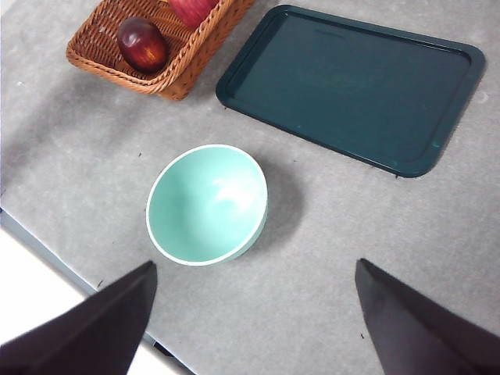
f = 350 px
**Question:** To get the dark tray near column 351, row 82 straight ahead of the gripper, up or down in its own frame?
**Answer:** You'd move up.

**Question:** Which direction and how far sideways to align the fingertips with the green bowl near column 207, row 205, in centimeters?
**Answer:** About 5.3 cm to the left, I think.

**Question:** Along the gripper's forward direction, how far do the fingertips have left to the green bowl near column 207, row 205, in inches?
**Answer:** About 9.6 in, forward only.

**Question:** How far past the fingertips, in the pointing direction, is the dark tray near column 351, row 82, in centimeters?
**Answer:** About 30.7 cm.

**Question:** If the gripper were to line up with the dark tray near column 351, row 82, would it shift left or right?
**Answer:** Hmm, right.

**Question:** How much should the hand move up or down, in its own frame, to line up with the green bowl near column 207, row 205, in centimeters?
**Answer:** You'd move 8.5 cm down.

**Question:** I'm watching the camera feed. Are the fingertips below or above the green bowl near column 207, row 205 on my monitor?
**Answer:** In the picture, the fingertips are below the green bowl near column 207, row 205.

